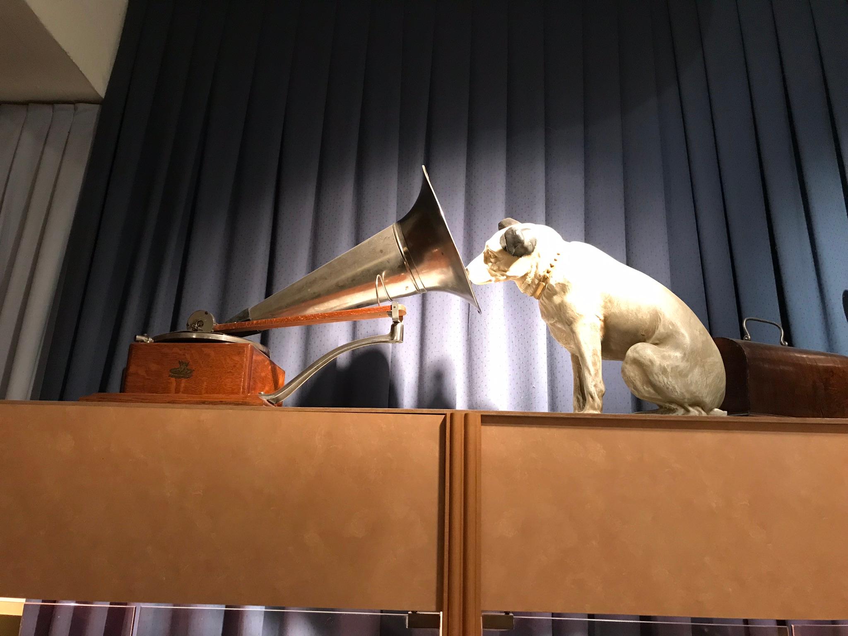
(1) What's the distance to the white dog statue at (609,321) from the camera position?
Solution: It's roughly 53.7in from the lens.
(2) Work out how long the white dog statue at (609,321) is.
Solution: 18.9in, roughly.
